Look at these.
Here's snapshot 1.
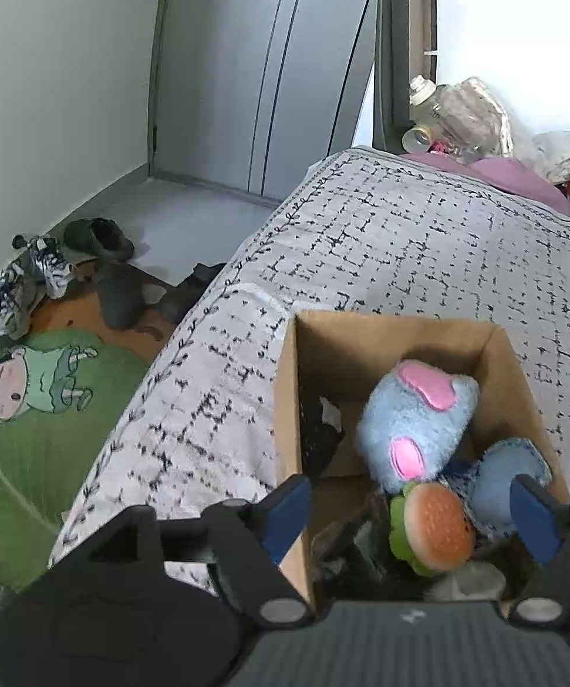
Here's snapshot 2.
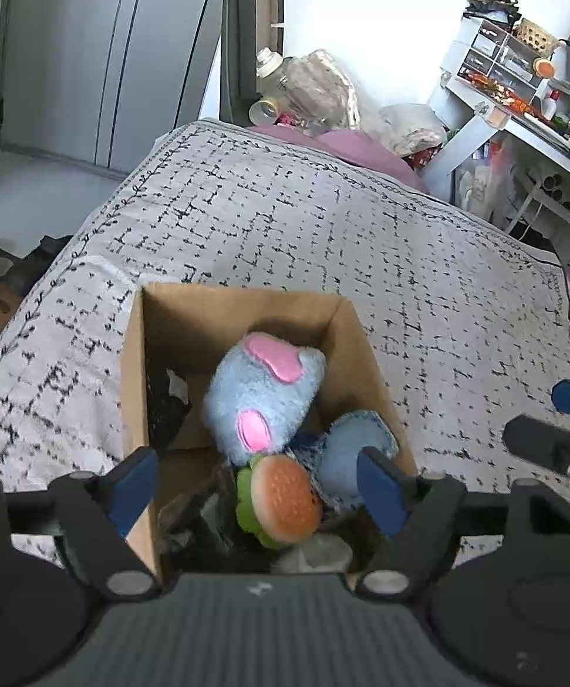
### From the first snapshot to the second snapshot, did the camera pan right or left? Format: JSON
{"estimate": "right"}

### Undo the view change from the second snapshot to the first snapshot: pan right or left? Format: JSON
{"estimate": "right"}

